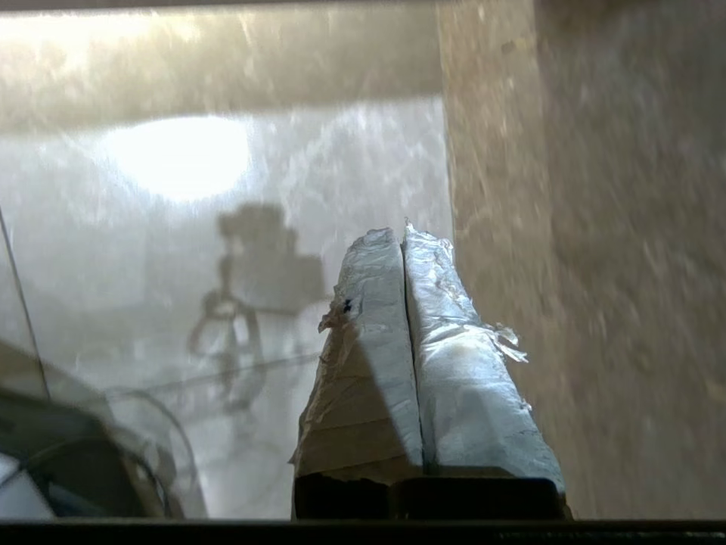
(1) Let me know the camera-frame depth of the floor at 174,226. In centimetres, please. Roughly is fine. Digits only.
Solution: 63
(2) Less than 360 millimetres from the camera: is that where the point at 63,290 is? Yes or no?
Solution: No.
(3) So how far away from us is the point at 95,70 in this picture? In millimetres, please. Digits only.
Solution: 567
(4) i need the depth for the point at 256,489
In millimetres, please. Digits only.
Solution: 729
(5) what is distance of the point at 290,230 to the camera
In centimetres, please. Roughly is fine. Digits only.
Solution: 67
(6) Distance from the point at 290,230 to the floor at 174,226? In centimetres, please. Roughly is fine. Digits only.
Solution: 15
